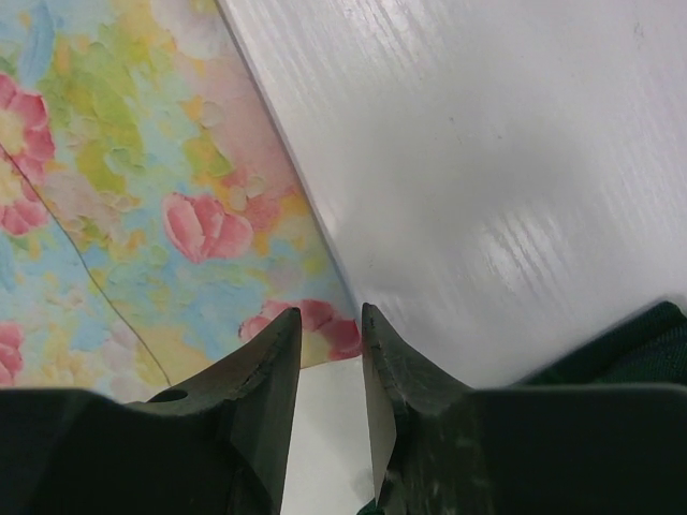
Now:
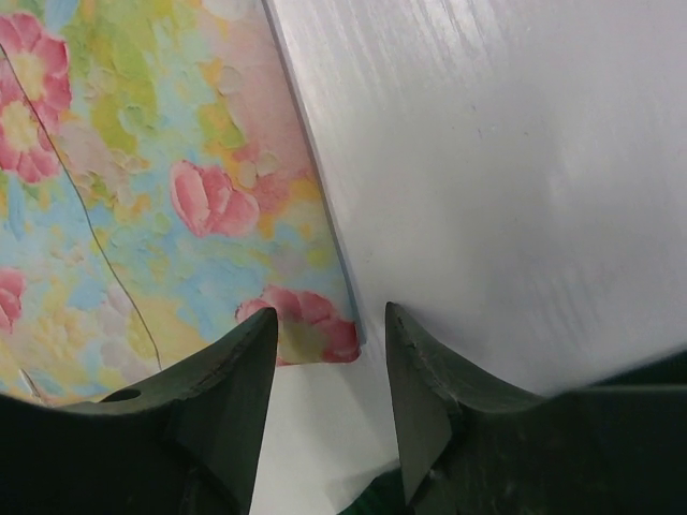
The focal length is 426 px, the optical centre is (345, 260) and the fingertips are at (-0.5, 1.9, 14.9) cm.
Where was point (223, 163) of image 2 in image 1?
[213, 191]
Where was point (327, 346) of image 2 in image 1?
[332, 345]
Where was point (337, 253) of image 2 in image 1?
[330, 259]
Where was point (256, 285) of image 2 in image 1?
[255, 303]
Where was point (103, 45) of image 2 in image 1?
[82, 95]
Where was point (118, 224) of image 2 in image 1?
[115, 262]
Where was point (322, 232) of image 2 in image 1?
[314, 241]
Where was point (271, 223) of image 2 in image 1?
[265, 240]
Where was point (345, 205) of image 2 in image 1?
[332, 215]
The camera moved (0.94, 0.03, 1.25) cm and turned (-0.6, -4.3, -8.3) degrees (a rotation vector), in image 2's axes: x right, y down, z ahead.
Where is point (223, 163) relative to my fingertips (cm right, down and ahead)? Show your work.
Match in image 1: (213, 191)
Lens distortion: small
With the camera's turn undone = (213, 191) rotated by (0.6, 4.3, 8.3) degrees = (258, 172)
Shift in x = 258 - 223 = 35 px
Pixels from centre = 258 - 345 = -87 px
Depth = (focal length * move right - pixels from centre * move ahead) / shift = (426 * 0.94 - (-87) * 1.25) / 35 = (400.44 - (-108.75)) / 35 = 509.19 / 35 = 14.5 cm
Right of the camera = (x - centre x) * depth / focal length = (223 - 345) * 14.5 / 426 = -4.2 cm
Down from the camera = (y - centre y) * depth / focal length = (163 - 260) * 14.5 / 426 = -3.3 cm
From the fingertips = (right, down, depth) - fingertips = (-4.2, -3.3, 14.5) - (-0.5, 1.9, 14.9) = (-3.7, -5.2, -0.4) cm
If I closed now, would that point be between the fingertips? no
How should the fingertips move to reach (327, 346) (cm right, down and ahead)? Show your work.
Match in image 1: (332, 345)
Lens distortion: small
With the camera's turn undone = (332, 345) rotated by (0.6, 4.3, 8.3) degrees = (352, 340)
Shift in x = 352 - 327 = 25 px
Pixels from centre = 352 - 345 = 7 px
Depth = (focal length * move right - pixels from centre * move ahead) / shift = (426 * 0.94 - 7 * 1.25) / 25 = (400.44 - 8.75) / 25 = 391.69 / 25 = 15.7 cm
Right of the camera = (x - centre x) * depth / focal length = (327 - 345) * 15.7 / 426 = -0.7 cm
Down from the camera = (y - centre y) * depth / focal length = (346 - 260) * 15.7 / 426 = 3.2 cm
From the fingertips = (right, down, depth) - fingertips = (-0.7, 3.2, 15.7) - (-0.5, 1.9, 14.9) = (-0.2, 1.3, 0.8) cm
If I closed now, would that point be between the fingertips? maybe
